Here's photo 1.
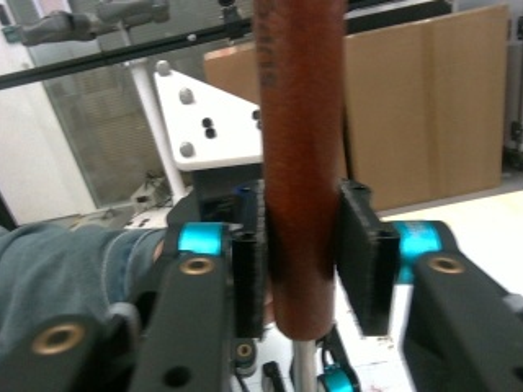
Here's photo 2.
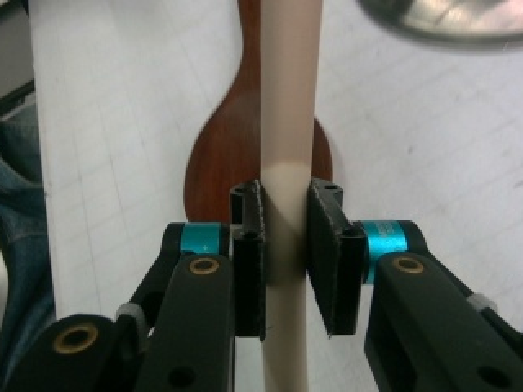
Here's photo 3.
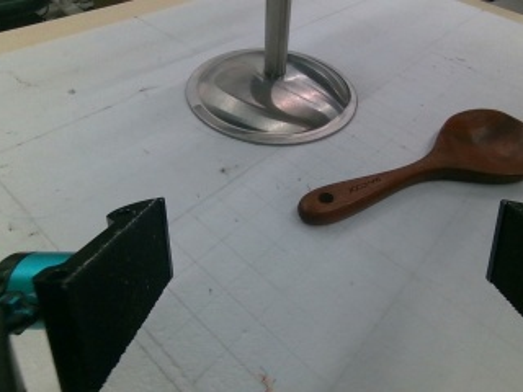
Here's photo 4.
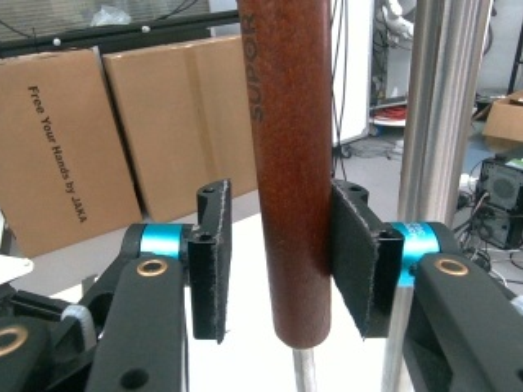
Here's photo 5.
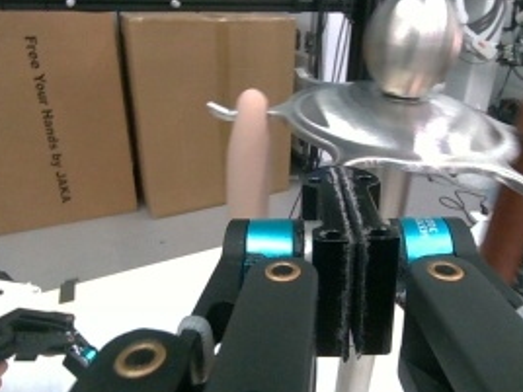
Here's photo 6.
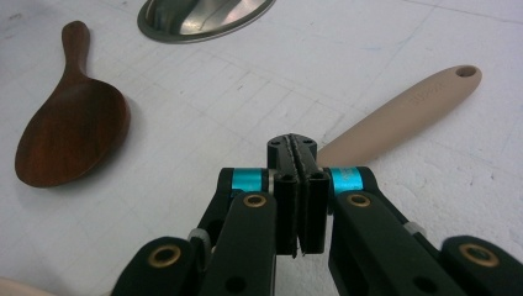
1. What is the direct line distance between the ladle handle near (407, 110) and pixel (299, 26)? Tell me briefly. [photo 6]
Around 0.13 metres.
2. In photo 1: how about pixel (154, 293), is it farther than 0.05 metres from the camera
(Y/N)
Y
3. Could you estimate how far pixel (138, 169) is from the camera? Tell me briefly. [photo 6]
It's 0.16 metres away.
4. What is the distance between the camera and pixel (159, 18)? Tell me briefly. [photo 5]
Its depth is about 1.69 metres.
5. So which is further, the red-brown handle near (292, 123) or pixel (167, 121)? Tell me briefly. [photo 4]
I think pixel (167, 121).
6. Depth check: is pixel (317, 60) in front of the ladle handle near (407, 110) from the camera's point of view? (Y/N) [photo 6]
N
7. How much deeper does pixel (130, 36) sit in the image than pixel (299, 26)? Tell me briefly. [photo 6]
About 0.04 metres further away.
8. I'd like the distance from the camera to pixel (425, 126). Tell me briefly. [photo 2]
It's 0.17 metres away.
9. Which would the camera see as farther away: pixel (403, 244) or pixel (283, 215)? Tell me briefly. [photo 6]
The more distant is pixel (283, 215).
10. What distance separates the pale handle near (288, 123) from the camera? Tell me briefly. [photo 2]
Estimated at 0.09 metres.
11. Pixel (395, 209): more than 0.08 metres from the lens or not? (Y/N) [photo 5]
Y
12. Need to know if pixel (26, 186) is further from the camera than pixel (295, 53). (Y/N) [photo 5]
N
